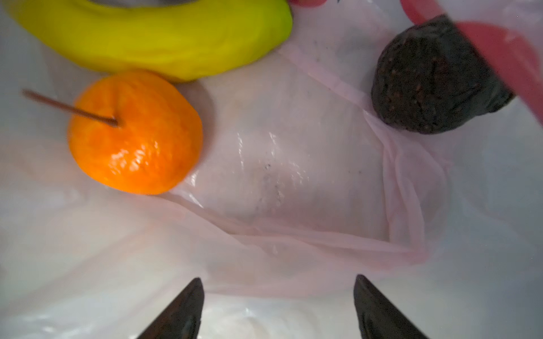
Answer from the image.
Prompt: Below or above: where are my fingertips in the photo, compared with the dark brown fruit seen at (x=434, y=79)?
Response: below

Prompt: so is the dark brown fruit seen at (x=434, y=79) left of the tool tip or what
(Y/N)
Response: N

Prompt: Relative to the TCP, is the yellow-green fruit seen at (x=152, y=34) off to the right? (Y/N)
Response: N

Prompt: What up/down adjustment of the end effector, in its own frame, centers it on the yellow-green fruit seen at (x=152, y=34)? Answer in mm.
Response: 104 up

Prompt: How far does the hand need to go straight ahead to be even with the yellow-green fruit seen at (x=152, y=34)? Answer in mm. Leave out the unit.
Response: 56

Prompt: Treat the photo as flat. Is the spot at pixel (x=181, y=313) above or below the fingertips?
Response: below

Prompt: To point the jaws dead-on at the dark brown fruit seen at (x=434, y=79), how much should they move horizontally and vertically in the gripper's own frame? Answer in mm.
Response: 79 right / 85 up

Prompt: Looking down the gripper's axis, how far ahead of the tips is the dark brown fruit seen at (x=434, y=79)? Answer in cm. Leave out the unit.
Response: 4.2

